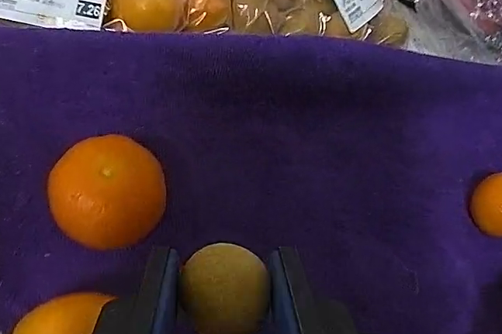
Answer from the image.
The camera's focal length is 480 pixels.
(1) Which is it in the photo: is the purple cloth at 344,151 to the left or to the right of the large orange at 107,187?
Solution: Right
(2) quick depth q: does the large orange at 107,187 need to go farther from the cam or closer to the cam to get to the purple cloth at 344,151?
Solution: Farther
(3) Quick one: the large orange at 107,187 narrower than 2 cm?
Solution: Nope
